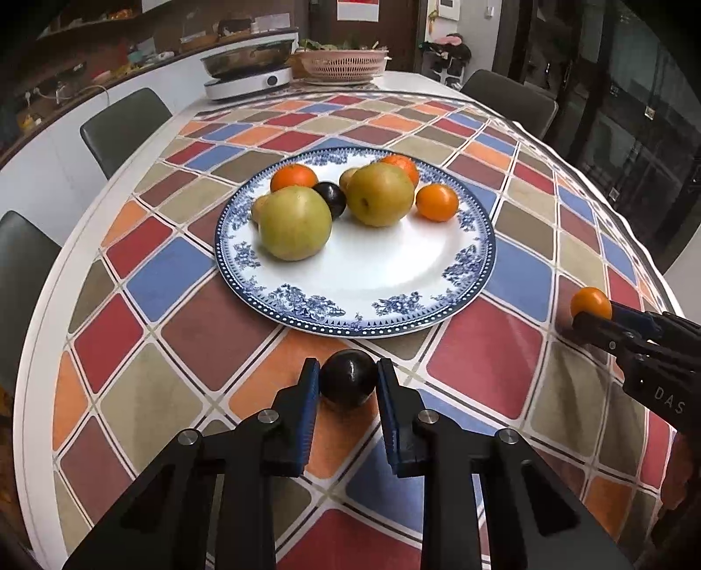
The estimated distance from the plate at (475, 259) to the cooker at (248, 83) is 66 cm.
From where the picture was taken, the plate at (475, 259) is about 17 cm away.
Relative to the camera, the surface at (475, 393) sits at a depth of 13 cm.
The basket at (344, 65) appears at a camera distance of 47 cm.
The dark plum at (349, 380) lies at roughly 10 cm from the camera.
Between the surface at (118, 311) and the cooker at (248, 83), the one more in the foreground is the surface at (118, 311).
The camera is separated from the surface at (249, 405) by 13 cm.
